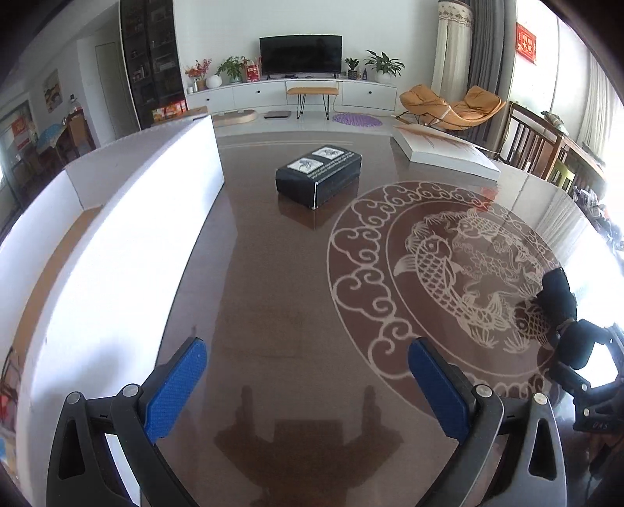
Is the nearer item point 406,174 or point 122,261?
point 122,261

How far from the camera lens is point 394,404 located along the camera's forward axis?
13.3cm

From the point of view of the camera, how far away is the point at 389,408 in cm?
13.2

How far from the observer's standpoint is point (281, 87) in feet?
6.694

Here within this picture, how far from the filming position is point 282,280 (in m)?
0.199

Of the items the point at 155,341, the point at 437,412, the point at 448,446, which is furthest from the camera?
the point at 155,341

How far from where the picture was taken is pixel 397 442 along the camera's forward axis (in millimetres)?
116

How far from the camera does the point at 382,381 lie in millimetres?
144

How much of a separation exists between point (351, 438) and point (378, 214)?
0.716 ft

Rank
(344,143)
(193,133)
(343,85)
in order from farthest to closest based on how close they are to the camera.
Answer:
(343,85)
(344,143)
(193,133)

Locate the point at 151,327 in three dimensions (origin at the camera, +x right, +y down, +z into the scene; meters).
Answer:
(-0.116, 0.043, 0.151)

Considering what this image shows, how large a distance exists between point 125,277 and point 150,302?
0.035 m

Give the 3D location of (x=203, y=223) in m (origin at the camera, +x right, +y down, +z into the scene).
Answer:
(-0.114, -0.053, 0.250)

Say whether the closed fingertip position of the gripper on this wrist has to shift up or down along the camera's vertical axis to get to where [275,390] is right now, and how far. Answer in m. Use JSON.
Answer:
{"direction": "down", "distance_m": 0.044}

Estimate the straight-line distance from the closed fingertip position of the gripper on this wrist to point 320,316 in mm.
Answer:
48

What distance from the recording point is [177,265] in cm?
19.6

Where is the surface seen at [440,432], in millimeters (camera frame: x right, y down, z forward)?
(92, 109, 116)

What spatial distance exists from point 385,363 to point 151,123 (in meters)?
3.558

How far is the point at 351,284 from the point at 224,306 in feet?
0.342

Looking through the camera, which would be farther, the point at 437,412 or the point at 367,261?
the point at 367,261

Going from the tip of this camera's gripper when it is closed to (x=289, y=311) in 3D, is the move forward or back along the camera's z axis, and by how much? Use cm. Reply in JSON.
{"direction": "forward", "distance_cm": 5.0}

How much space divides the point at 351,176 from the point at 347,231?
97mm

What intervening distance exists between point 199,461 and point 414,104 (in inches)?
87.79

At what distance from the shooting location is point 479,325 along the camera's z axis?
16.4cm

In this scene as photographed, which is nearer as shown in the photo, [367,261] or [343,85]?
[367,261]

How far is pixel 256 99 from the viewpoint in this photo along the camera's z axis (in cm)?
213.9

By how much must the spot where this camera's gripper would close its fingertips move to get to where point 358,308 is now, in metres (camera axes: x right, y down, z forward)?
(0.042, -0.006, 0.050)
